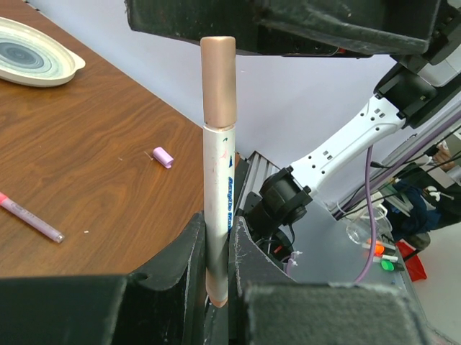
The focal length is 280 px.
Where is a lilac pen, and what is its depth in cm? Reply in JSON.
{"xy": [7, 203], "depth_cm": 33.2}
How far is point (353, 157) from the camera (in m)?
0.461
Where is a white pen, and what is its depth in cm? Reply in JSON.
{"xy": [218, 49], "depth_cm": 9.1}
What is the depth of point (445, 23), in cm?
20.7
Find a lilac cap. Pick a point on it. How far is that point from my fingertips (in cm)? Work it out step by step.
Where the fingertips would meet: at (219, 221), depth ≈ 14.8 cm
Lilac cap: at (160, 154), depth ≈ 54.8 cm
Forward = object depth - fingertip depth = 54.8 - 14.8 = 40.0 cm
Right of the fingertips ≈ -13.6 cm
Down from the fingertips ≈ -6.3 cm
Distance = sqrt(forward^2 + right^2 + down^2) = sqrt(40.0^2 + (-13.6)^2 + (-6.3)^2) = 42.7 cm
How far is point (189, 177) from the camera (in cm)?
57.7
